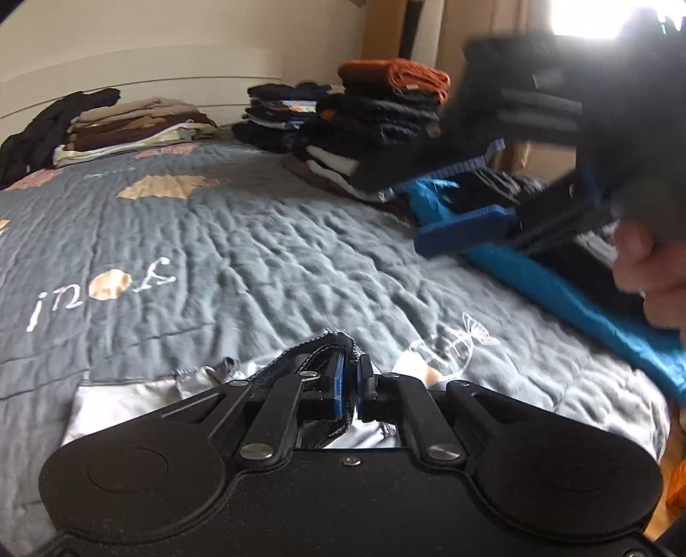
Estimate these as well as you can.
1. distance from camera to the grey quilted bed near <266, 240>? [millimeters]
431 mm
2. How far off is the bright blue garment near <558, 291> from whoever took this picture? [millimeters]
353 mm
3. Report the depth difference of pixel <113, 333> with respect to the light grey garment near <129, 403>. [millimeters]
61 mm
4. Of pixel <168, 418> and pixel <426, 157>, which has the smaller depth?
pixel <168, 418>
5. What's the distance from my viewpoint to pixel <437, 154>? [millimeters]
91 mm
6. camera to pixel <264, 215> distance pls
[millimeters]
505 mm
7. depth of pixel <370, 88>
[millimeters]
602 mm
8. Can you estimate how far the grey quilted bed near <266, 240> is from the light grey garment near <129, 403>? [millimeters]
294 mm
